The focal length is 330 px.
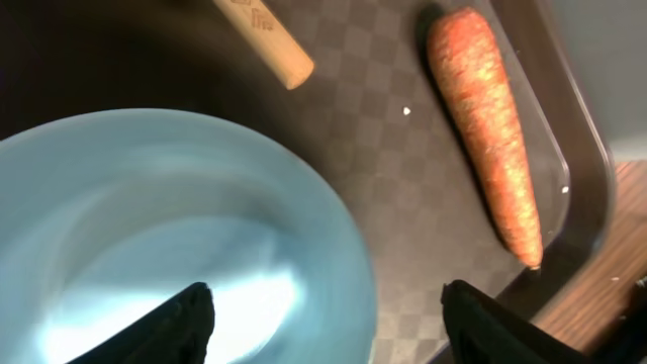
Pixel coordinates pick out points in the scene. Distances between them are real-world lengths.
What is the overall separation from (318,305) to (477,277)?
0.094 meters

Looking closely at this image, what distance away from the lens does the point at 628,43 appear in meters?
0.145

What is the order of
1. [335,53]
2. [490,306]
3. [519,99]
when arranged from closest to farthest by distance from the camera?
[490,306]
[335,53]
[519,99]

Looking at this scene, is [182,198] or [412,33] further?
[412,33]

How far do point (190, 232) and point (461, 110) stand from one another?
122 millimetres

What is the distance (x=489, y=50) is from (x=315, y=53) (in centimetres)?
7.1

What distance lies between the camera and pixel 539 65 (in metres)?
0.165

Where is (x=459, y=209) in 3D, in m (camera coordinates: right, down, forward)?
(0.067, 0.014, 0.164)

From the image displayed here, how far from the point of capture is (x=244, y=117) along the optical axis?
5.20 inches

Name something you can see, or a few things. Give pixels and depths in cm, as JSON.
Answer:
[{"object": "bowl", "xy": [152, 233], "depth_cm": 11.6}]

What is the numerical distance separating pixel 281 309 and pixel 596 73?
0.187 meters

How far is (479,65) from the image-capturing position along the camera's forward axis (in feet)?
0.434

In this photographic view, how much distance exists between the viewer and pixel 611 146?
178 millimetres

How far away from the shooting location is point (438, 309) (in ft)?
0.537

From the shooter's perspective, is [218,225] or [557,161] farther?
[557,161]

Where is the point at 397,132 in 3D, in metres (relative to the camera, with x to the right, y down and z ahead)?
(0.033, -0.023, 0.152)

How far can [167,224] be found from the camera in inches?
4.60

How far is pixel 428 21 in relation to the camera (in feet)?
0.503
